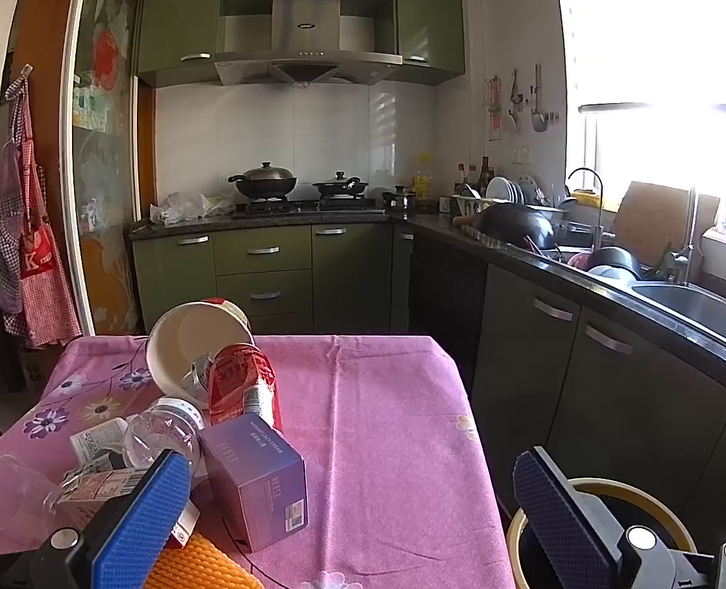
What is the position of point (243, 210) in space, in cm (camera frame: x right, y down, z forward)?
(-63.1, -45.9, 204.5)

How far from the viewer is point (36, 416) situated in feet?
1.221

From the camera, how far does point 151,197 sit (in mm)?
1990

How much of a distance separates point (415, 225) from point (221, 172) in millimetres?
1190

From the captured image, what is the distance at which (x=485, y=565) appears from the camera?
0.230 meters

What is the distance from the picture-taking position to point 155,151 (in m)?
1.984

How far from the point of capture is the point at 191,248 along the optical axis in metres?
1.726

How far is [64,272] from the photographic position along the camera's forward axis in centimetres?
109.6

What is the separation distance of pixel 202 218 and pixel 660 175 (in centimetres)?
203.9

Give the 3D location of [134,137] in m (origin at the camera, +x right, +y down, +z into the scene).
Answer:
(-1.161, -0.860, 1.720)

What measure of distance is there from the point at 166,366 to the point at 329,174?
2029 millimetres

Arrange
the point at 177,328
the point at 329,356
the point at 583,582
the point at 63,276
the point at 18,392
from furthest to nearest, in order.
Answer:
the point at 18,392, the point at 63,276, the point at 329,356, the point at 177,328, the point at 583,582

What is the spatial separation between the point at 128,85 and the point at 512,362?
6.836 feet

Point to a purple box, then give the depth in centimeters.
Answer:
(255, 488), 21.5 centimeters

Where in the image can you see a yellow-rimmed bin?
[547,577]

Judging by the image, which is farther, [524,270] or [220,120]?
[220,120]

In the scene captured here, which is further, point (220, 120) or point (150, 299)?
point (220, 120)

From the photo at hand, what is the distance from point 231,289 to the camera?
5.978 ft

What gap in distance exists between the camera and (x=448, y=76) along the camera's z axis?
6.852 feet
